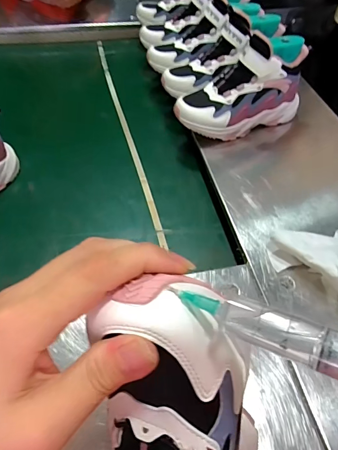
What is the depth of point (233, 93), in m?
0.56
